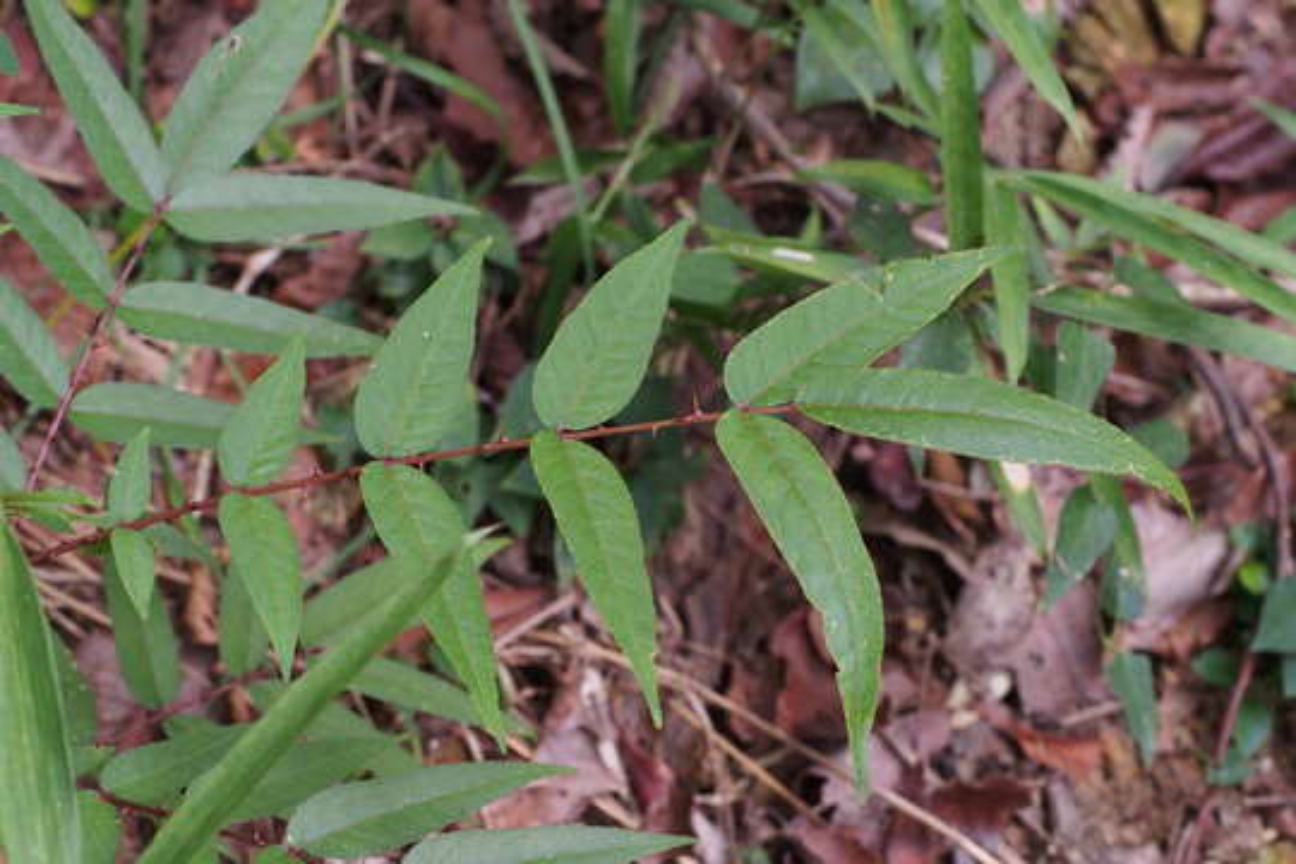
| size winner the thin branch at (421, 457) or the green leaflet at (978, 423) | the thin branch |
